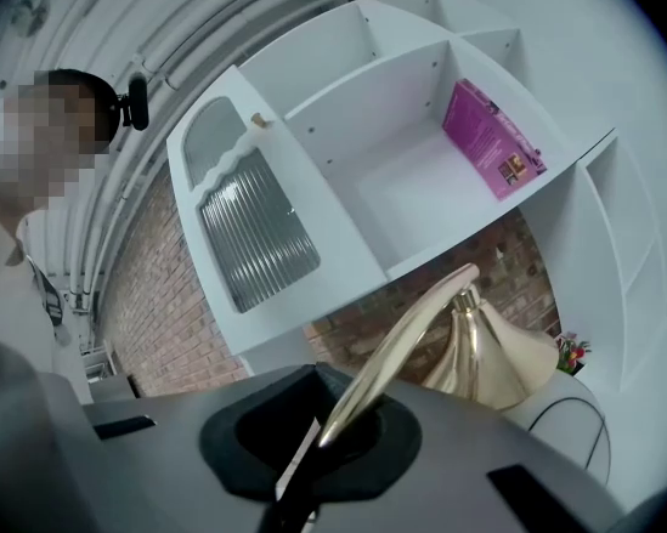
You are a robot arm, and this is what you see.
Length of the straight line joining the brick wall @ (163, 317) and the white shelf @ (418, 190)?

Roughly 138.9 centimetres.

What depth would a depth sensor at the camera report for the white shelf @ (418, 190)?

Roughly 43.4 centimetres.

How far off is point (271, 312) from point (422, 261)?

Roughly 22.1 centimetres.

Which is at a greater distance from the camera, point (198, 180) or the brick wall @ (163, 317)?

The brick wall @ (163, 317).

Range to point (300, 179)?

Roughly 24.3 centimetres.

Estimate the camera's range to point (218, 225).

Roughly 29.7 centimetres.

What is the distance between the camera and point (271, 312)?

Roughly 25.9 centimetres.

